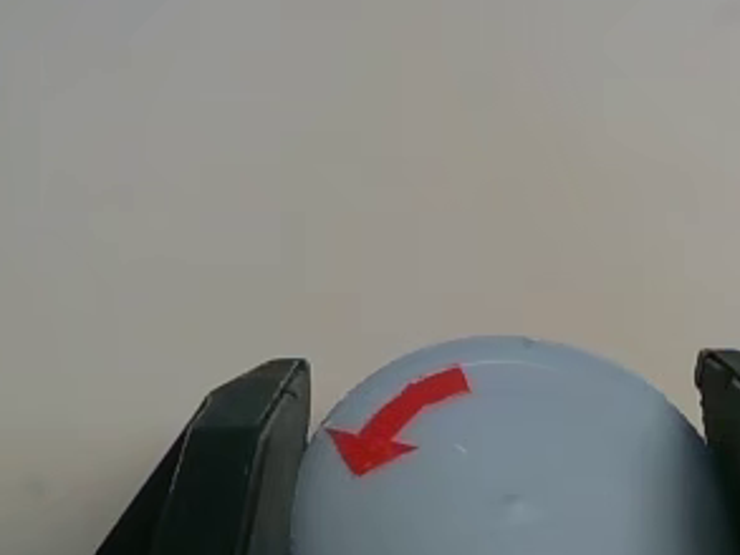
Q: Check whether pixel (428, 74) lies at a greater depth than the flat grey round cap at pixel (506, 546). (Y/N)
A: Y
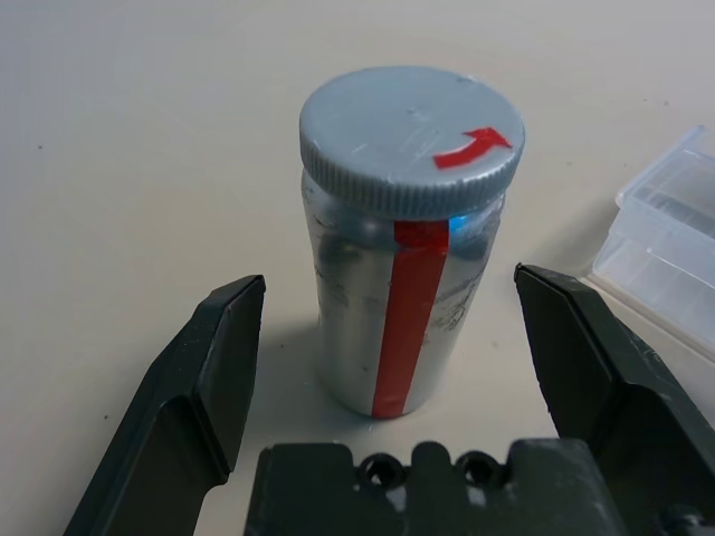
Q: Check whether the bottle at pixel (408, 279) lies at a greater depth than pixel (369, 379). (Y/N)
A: N
